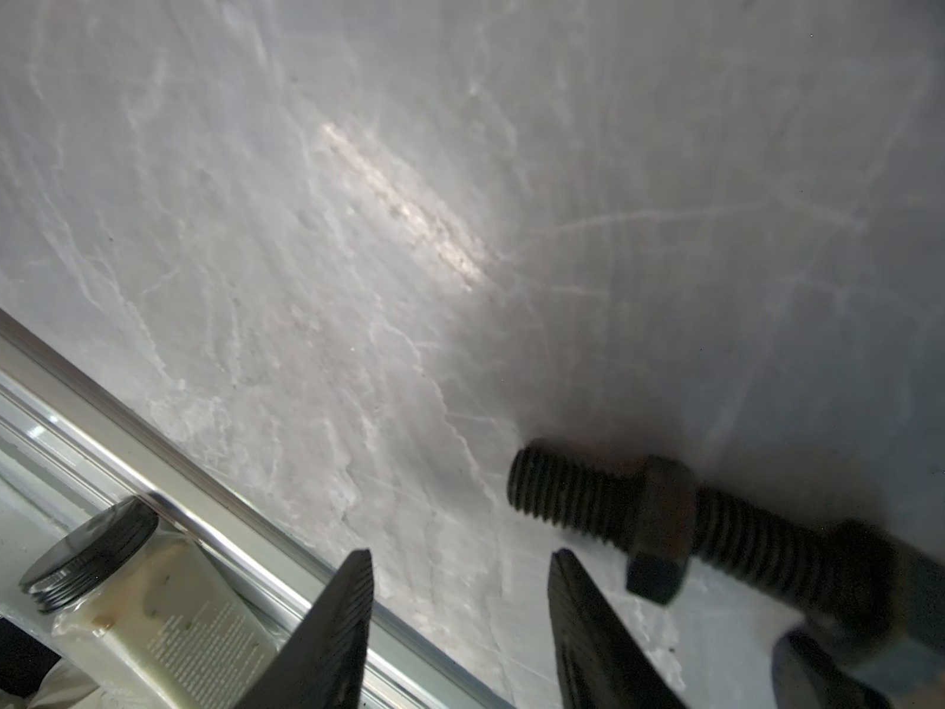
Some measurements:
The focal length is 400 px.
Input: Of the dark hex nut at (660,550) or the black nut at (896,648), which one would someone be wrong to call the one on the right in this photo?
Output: the dark hex nut
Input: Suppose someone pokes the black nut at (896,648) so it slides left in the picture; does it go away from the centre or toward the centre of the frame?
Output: toward the centre
